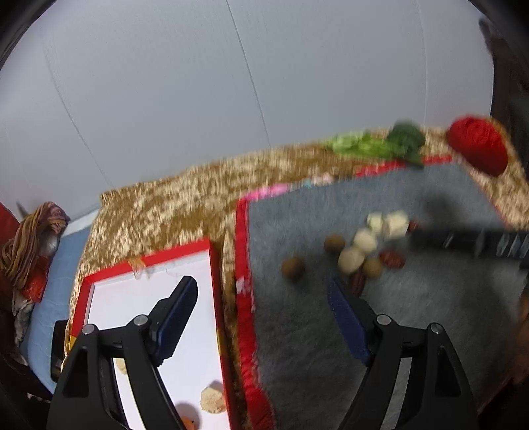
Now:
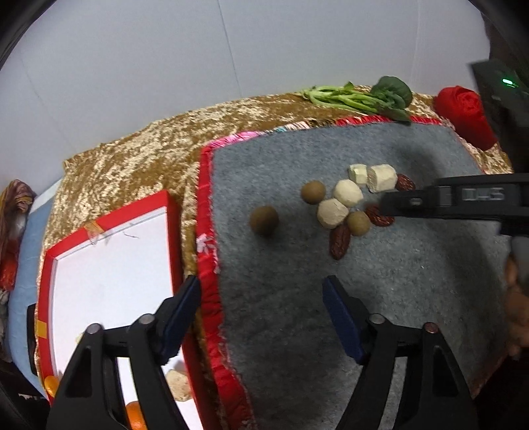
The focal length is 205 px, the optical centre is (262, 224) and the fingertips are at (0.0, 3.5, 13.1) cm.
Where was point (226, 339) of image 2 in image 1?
[258, 364]
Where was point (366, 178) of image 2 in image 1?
[381, 227]
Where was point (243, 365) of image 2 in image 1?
[271, 385]
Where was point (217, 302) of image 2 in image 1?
[252, 334]
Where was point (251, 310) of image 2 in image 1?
[280, 341]
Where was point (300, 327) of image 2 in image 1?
[320, 355]
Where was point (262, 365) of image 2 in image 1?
[286, 385]
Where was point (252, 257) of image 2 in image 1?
[282, 299]
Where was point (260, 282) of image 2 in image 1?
[288, 320]
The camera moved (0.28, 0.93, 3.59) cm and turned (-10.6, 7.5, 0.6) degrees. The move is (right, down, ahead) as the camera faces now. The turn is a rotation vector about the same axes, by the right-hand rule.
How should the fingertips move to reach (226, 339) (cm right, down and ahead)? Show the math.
Same point in image 1: (258, 364)
Lens distortion: too large to triangulate
Depth by eye ≈ 12.5 cm
Right of the camera ≈ -2.5 cm
Down from the camera ≈ 8.1 cm
From the fingertips = (right, down, depth) - fingertips = (-2.5, 8.1, 12.5) - (0.0, 3.5, 13.1) = (-2.5, 4.6, -0.6) cm
Would the fingertips close on that exact spot? no
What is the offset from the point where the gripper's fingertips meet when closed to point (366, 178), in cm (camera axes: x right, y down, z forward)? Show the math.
Same point in image 1: (381, 227)
Lens distortion: too large to triangulate
Depth by eye ≈ 17.8 cm
Right of the camera ≈ 10.2 cm
Down from the camera ≈ -4.5 cm
From the fingertips = (right, down, depth) - fingertips = (10.2, -4.5, 17.8) - (0.0, 3.5, 13.1) = (10.2, -8.0, 4.7) cm
Would the fingertips close on that exact spot? no
